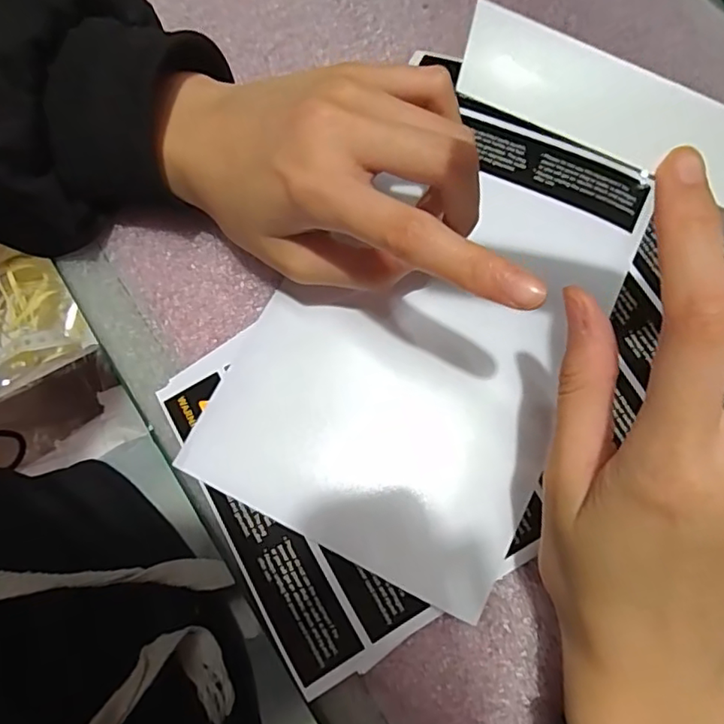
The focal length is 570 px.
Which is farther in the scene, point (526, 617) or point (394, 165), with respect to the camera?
point (526, 617)

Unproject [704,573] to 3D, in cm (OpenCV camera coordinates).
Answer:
(8.4, 5.2, 14.1)

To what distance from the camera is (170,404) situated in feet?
0.77

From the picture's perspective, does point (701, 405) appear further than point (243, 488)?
No

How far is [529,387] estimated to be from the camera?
0.734ft

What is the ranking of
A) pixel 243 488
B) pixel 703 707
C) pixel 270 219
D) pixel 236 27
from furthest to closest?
1. pixel 236 27
2. pixel 243 488
3. pixel 270 219
4. pixel 703 707

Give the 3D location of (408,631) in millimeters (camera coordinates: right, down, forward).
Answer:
(17, 100, 212)

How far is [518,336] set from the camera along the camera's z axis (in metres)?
0.23

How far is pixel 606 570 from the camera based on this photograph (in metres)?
0.15

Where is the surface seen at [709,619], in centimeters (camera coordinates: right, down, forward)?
(9.1, 6.7, 15.0)

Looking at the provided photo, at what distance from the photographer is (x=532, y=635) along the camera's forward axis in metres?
0.21

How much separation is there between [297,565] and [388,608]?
37 mm

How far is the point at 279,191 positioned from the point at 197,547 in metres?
0.34

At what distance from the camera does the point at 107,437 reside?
22.88 inches

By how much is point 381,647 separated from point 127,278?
0.609 ft

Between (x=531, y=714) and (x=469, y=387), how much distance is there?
119 millimetres

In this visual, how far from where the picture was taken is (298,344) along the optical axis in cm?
23.8

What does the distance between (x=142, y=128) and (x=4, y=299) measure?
35.79 inches

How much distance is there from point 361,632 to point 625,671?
9.1cm

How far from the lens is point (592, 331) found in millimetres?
161

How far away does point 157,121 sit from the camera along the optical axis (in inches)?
8.23

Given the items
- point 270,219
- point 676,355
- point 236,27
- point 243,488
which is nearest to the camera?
point 676,355

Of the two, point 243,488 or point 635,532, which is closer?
point 635,532
